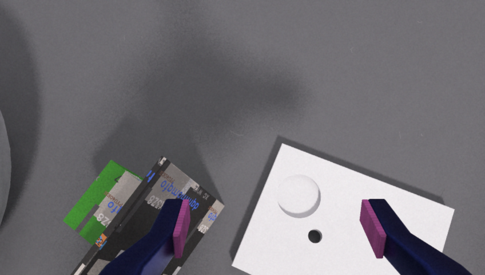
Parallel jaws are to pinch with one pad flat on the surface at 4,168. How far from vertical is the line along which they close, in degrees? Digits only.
71
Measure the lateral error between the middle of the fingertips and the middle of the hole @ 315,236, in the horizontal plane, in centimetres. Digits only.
2.6
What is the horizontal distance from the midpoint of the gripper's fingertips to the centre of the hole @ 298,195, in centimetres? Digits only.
2.6
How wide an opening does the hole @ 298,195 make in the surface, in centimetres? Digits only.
3.0
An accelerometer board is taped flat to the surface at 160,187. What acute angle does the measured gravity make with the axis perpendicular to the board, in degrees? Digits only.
77
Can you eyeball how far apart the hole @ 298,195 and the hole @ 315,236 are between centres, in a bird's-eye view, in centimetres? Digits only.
2.8
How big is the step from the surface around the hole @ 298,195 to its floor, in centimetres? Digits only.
0.5
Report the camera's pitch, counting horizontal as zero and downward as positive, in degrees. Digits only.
72
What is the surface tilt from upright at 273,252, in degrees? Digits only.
90
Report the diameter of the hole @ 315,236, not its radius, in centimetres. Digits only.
0.9
